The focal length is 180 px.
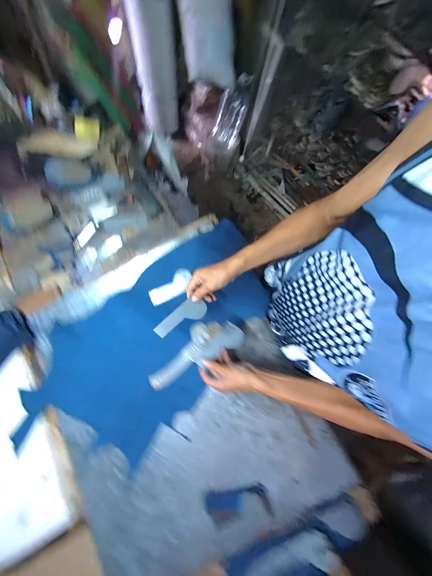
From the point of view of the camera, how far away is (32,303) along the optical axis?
55.9 cm

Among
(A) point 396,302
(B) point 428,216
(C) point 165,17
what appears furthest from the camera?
(C) point 165,17

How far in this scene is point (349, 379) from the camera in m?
0.269

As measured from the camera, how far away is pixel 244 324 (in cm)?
51.3

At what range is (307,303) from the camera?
0.332 metres

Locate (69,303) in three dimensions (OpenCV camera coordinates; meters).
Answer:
(-0.441, 0.048, 0.551)

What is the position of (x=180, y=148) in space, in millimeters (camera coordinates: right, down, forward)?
(-327, -1273, 1667)

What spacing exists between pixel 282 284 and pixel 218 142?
58.02 inches

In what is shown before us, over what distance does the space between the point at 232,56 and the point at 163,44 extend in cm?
51.7

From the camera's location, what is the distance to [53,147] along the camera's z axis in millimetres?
680

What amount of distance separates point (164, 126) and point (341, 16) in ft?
4.057

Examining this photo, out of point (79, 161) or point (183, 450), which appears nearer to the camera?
point (183, 450)

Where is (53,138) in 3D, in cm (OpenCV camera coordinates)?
(-59.9, -55.3, 67.3)

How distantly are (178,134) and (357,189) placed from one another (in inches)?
73.94

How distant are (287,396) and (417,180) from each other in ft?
1.210

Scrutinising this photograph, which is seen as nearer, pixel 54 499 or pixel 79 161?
pixel 54 499

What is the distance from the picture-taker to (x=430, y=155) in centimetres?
16.3

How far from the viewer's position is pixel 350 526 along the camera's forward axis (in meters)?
0.413

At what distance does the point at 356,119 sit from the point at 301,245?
1.177 meters

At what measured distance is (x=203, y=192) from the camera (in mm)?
1576

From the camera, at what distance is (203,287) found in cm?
41.7

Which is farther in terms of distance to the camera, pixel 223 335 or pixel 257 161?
pixel 257 161

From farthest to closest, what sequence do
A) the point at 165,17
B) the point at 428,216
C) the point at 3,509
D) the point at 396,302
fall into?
the point at 165,17, the point at 3,509, the point at 396,302, the point at 428,216
